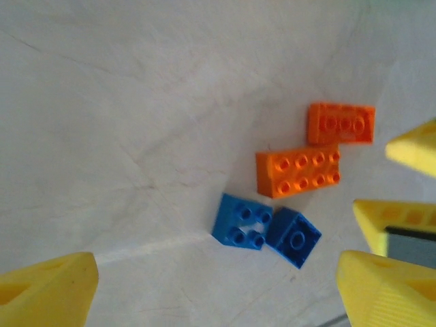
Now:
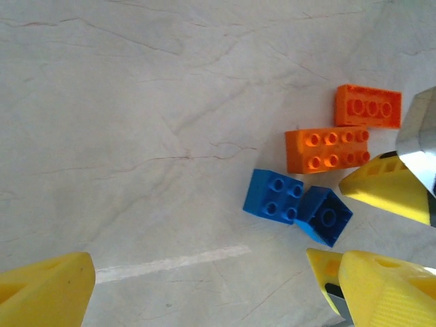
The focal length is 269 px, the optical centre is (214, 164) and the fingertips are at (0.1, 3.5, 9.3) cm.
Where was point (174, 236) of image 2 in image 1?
[140, 267]
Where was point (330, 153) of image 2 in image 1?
[300, 176]
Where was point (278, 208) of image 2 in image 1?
[246, 236]
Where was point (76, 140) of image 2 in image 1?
[26, 178]
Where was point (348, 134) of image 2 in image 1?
[319, 156]
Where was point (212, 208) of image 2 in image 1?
[179, 236]
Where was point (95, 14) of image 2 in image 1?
[42, 37]
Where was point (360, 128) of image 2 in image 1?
[331, 148]
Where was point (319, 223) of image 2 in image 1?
[287, 246]
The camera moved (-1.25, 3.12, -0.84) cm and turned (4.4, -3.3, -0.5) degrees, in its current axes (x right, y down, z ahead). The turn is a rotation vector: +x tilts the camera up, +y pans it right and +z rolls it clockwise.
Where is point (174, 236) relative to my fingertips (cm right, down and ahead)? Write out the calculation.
In image 1: (140, 267)
Lens distortion: small
With the camera's turn undone = (140, 267) rotated by (-4.4, 3.3, 0.5) degrees = (153, 289)
Parallax in y = 289 - 236 = 53 px
Pixels from centre = 289 - 164 = 125 px
Depth = (focal length * move down - pixels from centre * move ahead) / parallax = (269 * 3.12 - 125 * (-0.84)) / 53 = (839.28 - (-105)) / 53 = 944.28 / 53 = 17.8 cm
Right of the camera = (x - centre x) * depth / focal length = (174 - 214) * 17.8 / 269 = -2.6 cm
Down from the camera = (y - centre y) * depth / focal length = (236 - 164) * 17.8 / 269 = 4.8 cm
Offset = (right, down, depth) - fingertips = (-2.6, 4.8, 17.8) - (0.1, 3.5, 9.3) = (-2.7, 1.3, 8.5) cm
Would closing now pinch that exact spot? no
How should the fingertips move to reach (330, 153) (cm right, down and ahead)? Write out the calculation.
In image 1: (300, 176)
Lens distortion: small
With the camera's turn undone = (300, 176) rotated by (-4.4, 3.3, 0.5) degrees = (318, 198)
Parallax in y = 198 - 153 = 45 px
Pixels from centre = 198 - 164 = 34 px
Depth = (focal length * move down - pixels from centre * move ahead) / parallax = (269 * 3.12 - 34 * (-0.84)) / 45 = (839.28 - (-28.56)) / 45 = 867.84 / 45 = 19.3 cm
Right of the camera = (x - centre x) * depth / focal length = (330 - 214) * 19.3 / 269 = 8.3 cm
Down from the camera = (y - centre y) * depth / focal length = (153 - 164) * 19.3 / 269 = -0.8 cm
Offset = (right, down, depth) - fingertips = (8.3, -0.8, 19.3) - (0.1, 3.5, 9.3) = (8.2, -4.3, 10.0) cm
Would closing now pinch that exact spot? no
